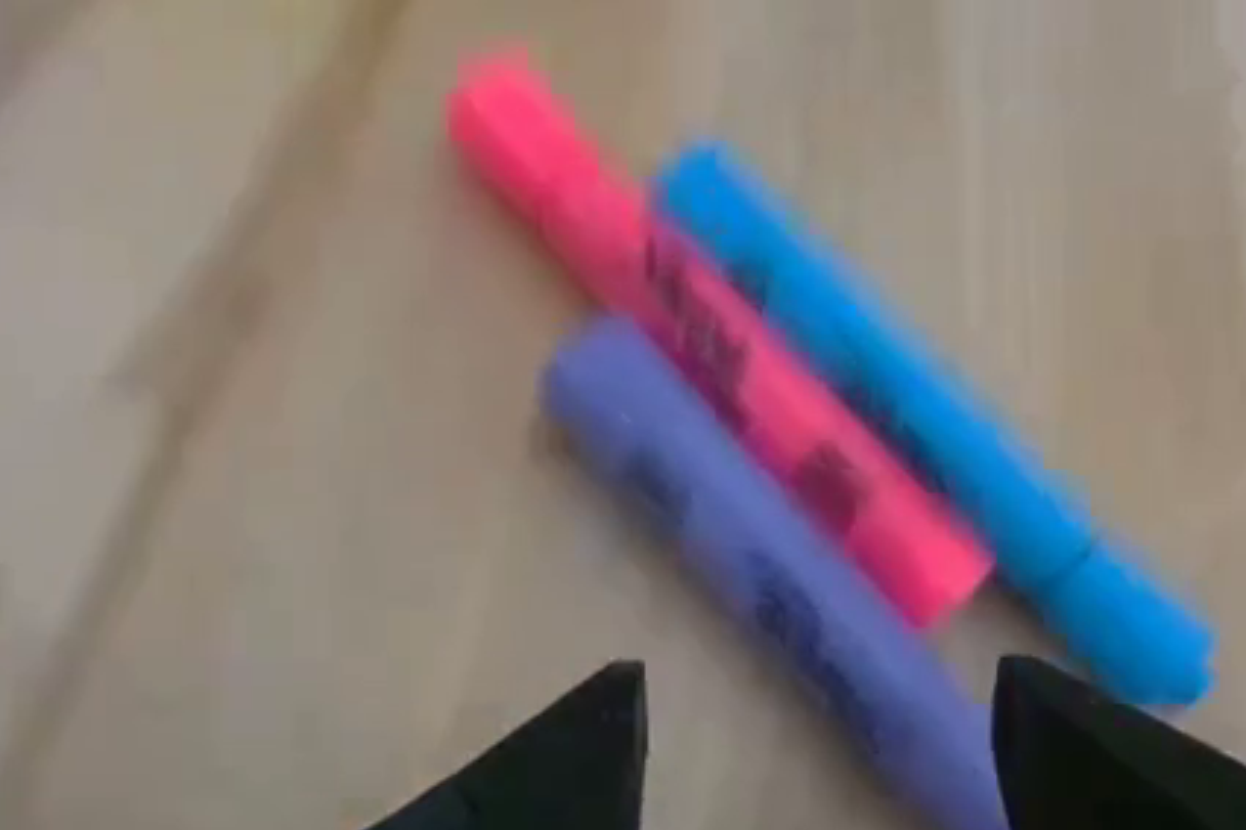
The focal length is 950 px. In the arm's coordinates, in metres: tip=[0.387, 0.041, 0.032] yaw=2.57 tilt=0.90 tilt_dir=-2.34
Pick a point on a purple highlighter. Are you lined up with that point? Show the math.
Purple highlighter: at (775, 614)
Going straight down, the gripper lands at: (737, 767)
Offset right in the image ≈ 0.002 m
Offset up in the image ≈ 0.018 m
Image right, in the arm's axes = (cos(yaw), sin(yaw)) = (cos(2.57), sin(2.57)) = (-0.841, 0.541)
Image up, in the arm's axes = (-sin(yaw), cos(yaw)) = (-0.541, -0.841)
Move = offset right · image right + offset up · image up = 0.002 · (-0.841, 0.541) + 0.018 · (-0.541, -0.841) = (-0.011, -0.014) m
Goal = tip + move = (0.387, 0.041) + (-0.011, -0.014) = (0.376, 0.027) m
Distance to move = √((-0.011)² + (-0.014)²) = 0.018 m
Lined up (within 0.02 m)? 0.018 < 0.02, so yes
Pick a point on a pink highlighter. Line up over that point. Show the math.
Pink highlighter: at (716, 335)
Going straight down, the gripper lands at: (737, 767)
Offset right in the image ≈ -0.009 m
Offset up in the image ≈ 0.061 m
Image right, in the arm's axes = (cos(yaw), sin(yaw)) = (cos(2.57), sin(2.57)) = (-0.841, 0.541)
Image up, in the arm's axes = (-sin(yaw), cos(yaw)) = (-0.541, -0.841)
Move = offset right · image right + offset up · image up = -0.009 · (-0.841, 0.541) + 0.061 · (-0.541, -0.841) = (-0.025, -0.056) m
Goal = tip + move = (0.387, 0.041) + (-0.025, -0.056) = (0.362, -0.015) m
Distance to move = √((-0.025)² + (-0.056)²) = 0.061 m
Already lined up (within 0.02 m)? 0.061 ≥ 0.02, so no
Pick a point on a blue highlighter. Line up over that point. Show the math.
Blue highlighter: at (933, 426)
Going straight down, the gripper lands at: (737, 767)
Offset right in the image ≈ 0.027 m
Offset up in the image ≈ 0.052 m
Image right, in the arm's axes = (cos(yaw), sin(yaw)) = (cos(2.57), sin(2.57)) = (-0.841, 0.541)
Image up, in the arm's axes = (-sin(yaw), cos(yaw)) = (-0.541, -0.841)
Move = offset right · image right + offset up · image up = 0.027 · (-0.841, 0.541) + 0.052 · (-0.541, -0.841) = (-0.051, -0.029) m
Goal = tip + move = (0.387, 0.041) + (-0.051, -0.029) = (0.336, 0.012) m
Distance to move = √((-0.051)² + (-0.029)²) = 0.059 m
Already lined up (within 0.02 m)? 0.059 ≥ 0.02, so no
